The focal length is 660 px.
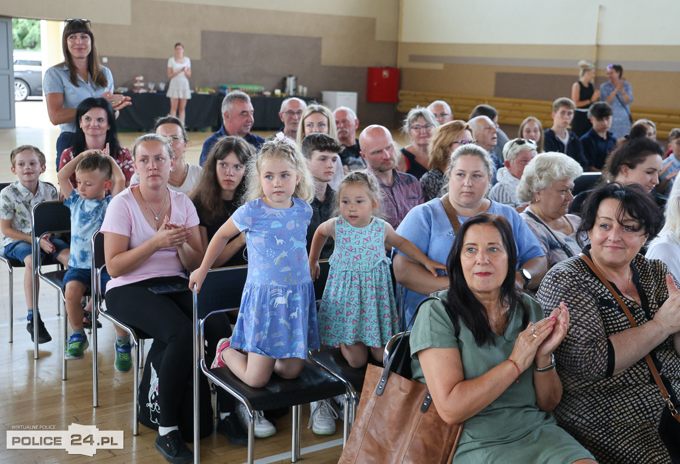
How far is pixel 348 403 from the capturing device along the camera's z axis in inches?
96.6

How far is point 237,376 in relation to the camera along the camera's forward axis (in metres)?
2.46

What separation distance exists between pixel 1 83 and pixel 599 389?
13519 millimetres

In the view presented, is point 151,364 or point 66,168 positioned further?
point 66,168

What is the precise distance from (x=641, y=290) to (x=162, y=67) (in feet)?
44.6

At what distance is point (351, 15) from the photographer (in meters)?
16.4

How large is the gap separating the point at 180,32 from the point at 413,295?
1302 cm

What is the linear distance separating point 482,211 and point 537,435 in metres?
1.17

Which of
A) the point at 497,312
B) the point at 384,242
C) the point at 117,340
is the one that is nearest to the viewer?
the point at 497,312

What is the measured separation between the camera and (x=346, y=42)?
1656cm

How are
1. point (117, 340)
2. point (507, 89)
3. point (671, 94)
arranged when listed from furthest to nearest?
point (507, 89) → point (671, 94) → point (117, 340)

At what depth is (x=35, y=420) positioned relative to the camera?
3004 mm

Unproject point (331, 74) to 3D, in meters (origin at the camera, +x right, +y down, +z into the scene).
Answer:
(-0.22, -3.93, 16.58)

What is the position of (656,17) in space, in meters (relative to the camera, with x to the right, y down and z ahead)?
(5.70, -3.86, 11.95)

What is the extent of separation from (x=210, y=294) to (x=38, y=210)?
166cm

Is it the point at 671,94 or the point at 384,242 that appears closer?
the point at 384,242

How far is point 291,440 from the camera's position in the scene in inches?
116

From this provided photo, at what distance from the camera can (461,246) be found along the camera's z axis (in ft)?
6.36

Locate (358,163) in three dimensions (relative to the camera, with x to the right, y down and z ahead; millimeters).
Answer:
(126, -474, 4570)

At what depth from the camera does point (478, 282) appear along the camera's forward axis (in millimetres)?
1881

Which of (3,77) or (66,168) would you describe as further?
(3,77)

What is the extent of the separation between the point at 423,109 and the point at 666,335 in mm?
3298

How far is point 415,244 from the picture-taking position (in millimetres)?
2764
